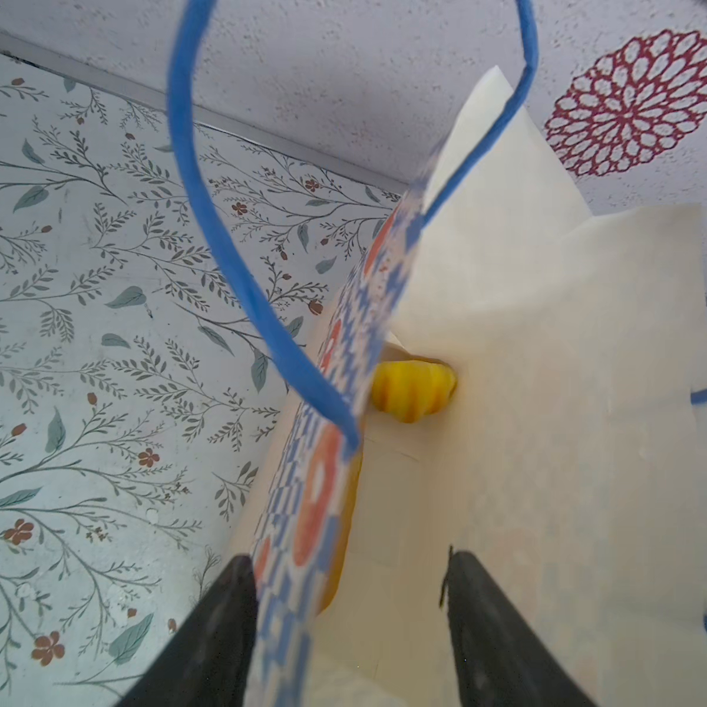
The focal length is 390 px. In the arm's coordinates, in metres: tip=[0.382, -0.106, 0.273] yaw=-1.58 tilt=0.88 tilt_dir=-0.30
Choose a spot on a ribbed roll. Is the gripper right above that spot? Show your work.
Ribbed roll: at (413, 392)
Where the gripper would land: (247, 533)
Offset right in the image ≈ 0.134 m
Offset up in the image ≈ 0.111 m
Image right, in the arm's axes = (cos(yaw), sin(yaw)) = (cos(-1.58), sin(-1.58)) = (-0.009, -1.000)
Image up, in the arm's axes = (-sin(yaw), cos(yaw)) = (1.000, -0.009)
Move = offset right × image right + offset up × image up = 0.134 × (-0.009, -1.000) + 0.111 × (1.000, -0.009) = (0.110, -0.135) m
New position = tip + move = (0.382, -0.106) + (0.110, -0.135) = (0.492, -0.241) m
Distance to move = √(0.110² + (-0.135)²) = 0.174 m
Lined up (within 0.02 m)? 0.174 ≥ 0.02, so no
